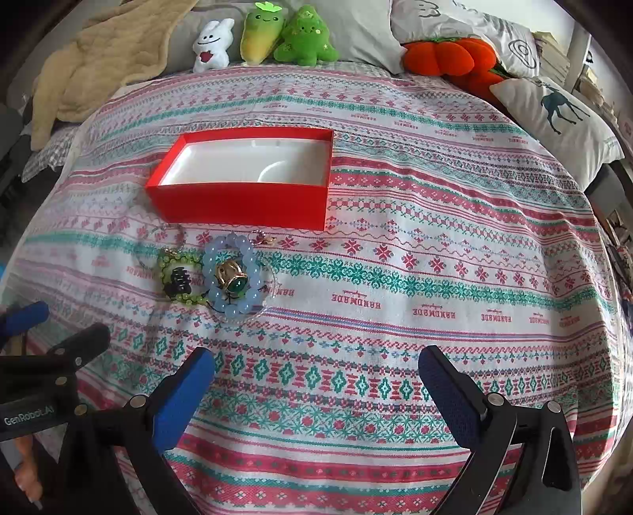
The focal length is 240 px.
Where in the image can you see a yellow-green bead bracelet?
(178, 277)

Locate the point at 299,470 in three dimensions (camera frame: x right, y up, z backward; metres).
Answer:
(-0.012, -0.129, -0.127)

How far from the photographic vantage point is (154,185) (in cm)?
19.4

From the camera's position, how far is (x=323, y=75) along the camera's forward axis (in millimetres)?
348

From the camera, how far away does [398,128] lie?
0.322m

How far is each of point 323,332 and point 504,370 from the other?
0.174 metres

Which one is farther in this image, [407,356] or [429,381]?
[407,356]

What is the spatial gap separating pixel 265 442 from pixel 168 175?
0.262 metres

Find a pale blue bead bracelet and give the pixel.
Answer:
(234, 273)

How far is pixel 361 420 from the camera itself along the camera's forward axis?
0.483 feet

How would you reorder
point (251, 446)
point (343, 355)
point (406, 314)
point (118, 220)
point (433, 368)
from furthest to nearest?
point (118, 220) → point (406, 314) → point (343, 355) → point (251, 446) → point (433, 368)

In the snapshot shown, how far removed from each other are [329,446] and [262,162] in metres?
0.255

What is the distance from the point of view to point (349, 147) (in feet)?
0.922

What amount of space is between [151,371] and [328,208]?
22.3cm

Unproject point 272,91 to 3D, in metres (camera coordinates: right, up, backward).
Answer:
(-0.080, 0.329, -0.331)

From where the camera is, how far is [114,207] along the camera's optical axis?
0.724 ft

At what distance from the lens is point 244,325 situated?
0.606 ft

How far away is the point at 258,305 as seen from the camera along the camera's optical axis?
19.2cm

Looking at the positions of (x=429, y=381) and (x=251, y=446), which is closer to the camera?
(x=429, y=381)
